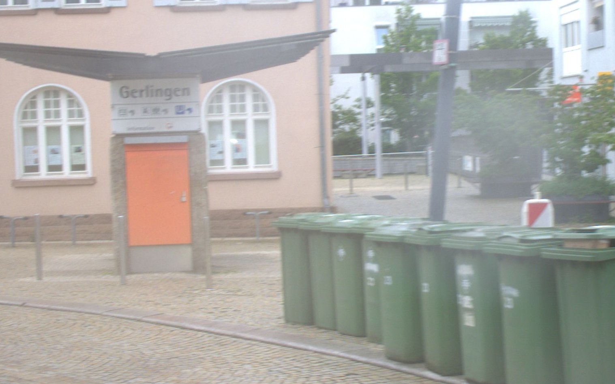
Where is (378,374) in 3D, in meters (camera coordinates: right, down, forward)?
(0.55, 1.42, 10.82)

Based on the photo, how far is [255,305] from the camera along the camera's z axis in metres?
16.0

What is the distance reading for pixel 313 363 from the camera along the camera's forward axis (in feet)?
37.8

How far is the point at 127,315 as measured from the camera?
15.1m

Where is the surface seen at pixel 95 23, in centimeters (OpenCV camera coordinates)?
(-455, -359, 2990)

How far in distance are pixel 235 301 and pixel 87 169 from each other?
14.7 meters

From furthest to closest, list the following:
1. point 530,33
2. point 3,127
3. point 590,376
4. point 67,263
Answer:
point 530,33, point 3,127, point 67,263, point 590,376

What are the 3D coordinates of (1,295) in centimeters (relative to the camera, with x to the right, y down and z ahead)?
(-393, 132, 1791)

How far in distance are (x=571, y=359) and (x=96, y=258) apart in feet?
56.9

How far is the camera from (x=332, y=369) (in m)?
11.3

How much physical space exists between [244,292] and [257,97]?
13.5 meters

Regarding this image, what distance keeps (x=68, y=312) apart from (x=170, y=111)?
4.95 meters

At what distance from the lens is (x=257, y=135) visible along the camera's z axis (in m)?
30.7

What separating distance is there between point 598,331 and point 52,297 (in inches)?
428

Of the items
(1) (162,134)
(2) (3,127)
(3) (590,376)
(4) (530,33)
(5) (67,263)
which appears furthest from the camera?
(4) (530,33)

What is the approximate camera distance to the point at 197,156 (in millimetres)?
20051

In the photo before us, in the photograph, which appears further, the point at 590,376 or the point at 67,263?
the point at 67,263

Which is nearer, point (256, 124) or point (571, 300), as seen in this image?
point (571, 300)

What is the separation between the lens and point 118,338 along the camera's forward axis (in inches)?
544

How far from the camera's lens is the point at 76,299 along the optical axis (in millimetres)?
17160

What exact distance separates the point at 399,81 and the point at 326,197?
140ft

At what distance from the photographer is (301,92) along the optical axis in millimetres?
30248

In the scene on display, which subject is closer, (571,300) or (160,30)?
(571,300)
